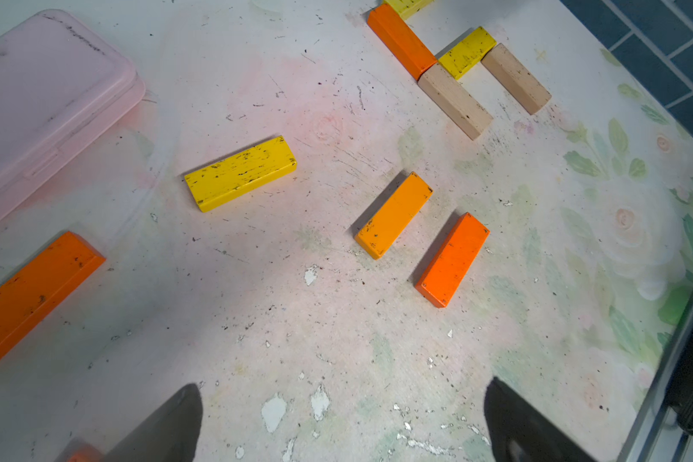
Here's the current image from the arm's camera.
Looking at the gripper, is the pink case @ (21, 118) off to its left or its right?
left
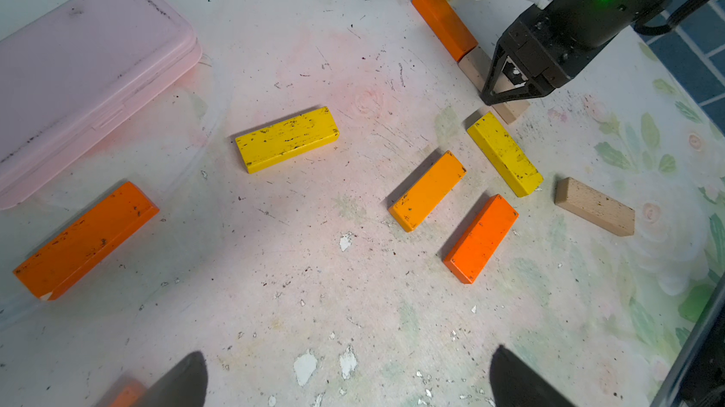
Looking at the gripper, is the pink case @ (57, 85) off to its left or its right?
left
